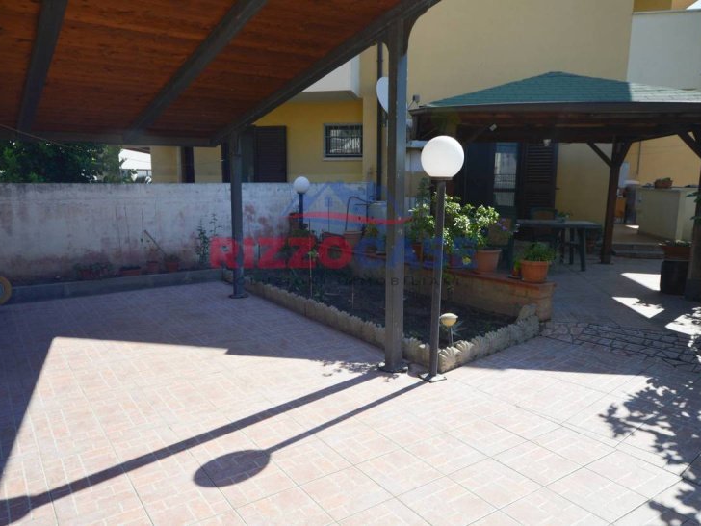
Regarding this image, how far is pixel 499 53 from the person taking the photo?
12.3 metres

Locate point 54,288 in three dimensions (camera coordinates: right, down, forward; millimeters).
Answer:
(-5220, 451, 8333)

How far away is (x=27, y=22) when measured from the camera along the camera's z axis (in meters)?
3.98

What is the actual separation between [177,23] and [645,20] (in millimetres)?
13000

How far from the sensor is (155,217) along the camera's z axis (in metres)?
9.76

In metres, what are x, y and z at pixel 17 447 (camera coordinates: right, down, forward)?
(-2.58, 1.43, 3.67)

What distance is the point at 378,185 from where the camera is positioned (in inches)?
496

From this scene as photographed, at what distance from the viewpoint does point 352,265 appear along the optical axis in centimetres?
972

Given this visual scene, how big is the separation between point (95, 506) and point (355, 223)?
370 inches

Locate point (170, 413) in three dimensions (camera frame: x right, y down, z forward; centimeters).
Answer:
(-162, 136, 425)

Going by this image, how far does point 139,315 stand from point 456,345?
4.90 metres

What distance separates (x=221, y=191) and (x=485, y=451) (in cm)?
849

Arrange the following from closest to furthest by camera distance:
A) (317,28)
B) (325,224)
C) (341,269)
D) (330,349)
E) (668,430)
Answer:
1. (668,430)
2. (317,28)
3. (330,349)
4. (341,269)
5. (325,224)

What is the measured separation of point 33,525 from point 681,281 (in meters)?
9.10

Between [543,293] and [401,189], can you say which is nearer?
[401,189]

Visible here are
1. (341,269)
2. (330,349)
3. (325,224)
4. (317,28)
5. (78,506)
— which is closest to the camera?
(78,506)

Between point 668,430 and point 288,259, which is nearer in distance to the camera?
point 668,430

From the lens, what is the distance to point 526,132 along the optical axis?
10522mm

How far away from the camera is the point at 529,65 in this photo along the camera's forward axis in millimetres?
12290

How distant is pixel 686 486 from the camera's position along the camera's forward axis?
10.5 ft

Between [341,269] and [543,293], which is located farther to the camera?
[341,269]

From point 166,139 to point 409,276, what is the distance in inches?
194

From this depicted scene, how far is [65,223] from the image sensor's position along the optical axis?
350 inches
